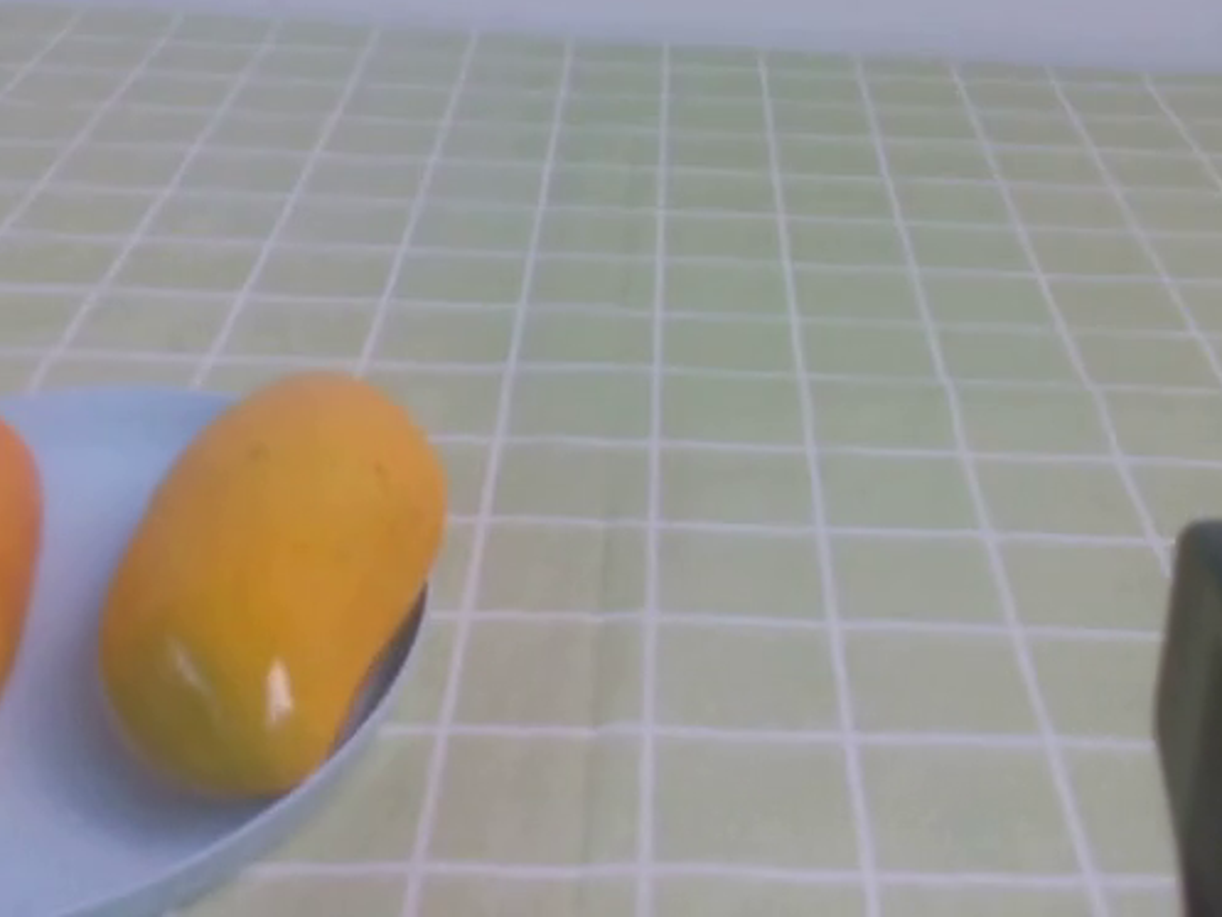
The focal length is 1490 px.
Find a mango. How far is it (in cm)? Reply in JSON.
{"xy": [276, 581], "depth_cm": 32.5}
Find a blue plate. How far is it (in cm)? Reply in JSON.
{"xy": [87, 807], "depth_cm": 32.9}
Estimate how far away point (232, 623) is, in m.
0.317
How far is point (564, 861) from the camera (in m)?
0.327
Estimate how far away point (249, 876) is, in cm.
31.9
